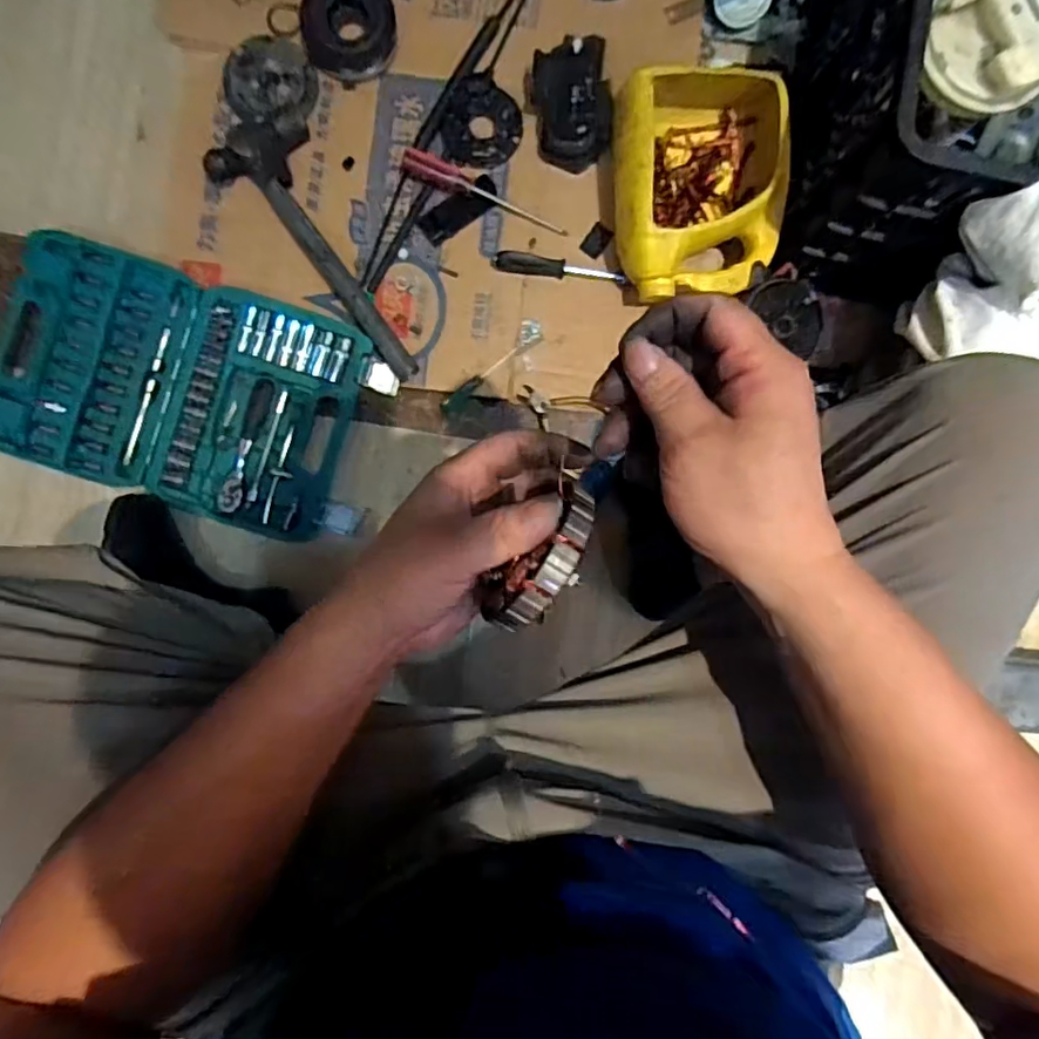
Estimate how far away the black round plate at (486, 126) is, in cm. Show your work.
Opposite edges: (484, 70), (483, 169)
Physical size across the view ≈ 11.6 cm
Size in the image = sqrt((484 - 483)^2 + (169 - 70)^2) = 99 px
Focal length ≈ 680 px
Distance = focal length * physical size / size in the image = 680 * 11.6 / 99 = 79.7 cm
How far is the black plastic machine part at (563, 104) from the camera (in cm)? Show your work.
Opposite edges: (564, 37), (582, 172)
Physical size across the view ≈ 15.4 cm
Size in the image = sqrt((582 - 564)^2 + (172 - 37)^2) = 136 px
Distance = focal length * physical size / size in the image = 680 * 15.4 / 136 = 77.0 cm
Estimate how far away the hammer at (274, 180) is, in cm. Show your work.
Opposite edges: (205, 152), (416, 373)
Physical size across the view ≈ 34.4 cm
Size in the image = sqrt((416 - 205)^2 + (373 - 152)^2) = 306 px
Distance = focal length * physical size / size in the image = 680 * 34.4 / 306 = 76.4 cm
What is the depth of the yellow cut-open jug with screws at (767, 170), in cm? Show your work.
Opposite edges: (701, 68), (701, 293)
Physical size across the view ≈ 24.2 cm
Size in the image = 293 - 68 = 225 px
Distance = focal length * physical size / size in the image = 680 * 24.2 / 225 = 73.1 cm
